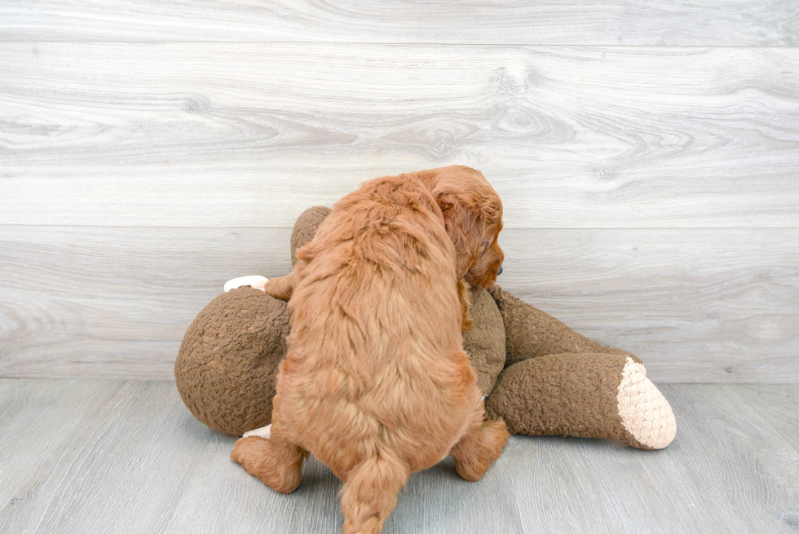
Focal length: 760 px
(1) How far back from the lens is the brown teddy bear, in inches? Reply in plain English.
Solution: Somewhere near 28.7 in.
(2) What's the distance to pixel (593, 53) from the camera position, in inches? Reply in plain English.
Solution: 30.6 in from the camera.
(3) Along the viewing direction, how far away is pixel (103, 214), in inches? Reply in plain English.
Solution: 32.0 in.
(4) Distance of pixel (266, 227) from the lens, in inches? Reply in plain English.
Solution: About 31.9 in.
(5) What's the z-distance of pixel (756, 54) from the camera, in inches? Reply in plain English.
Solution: Approximately 30.7 in.
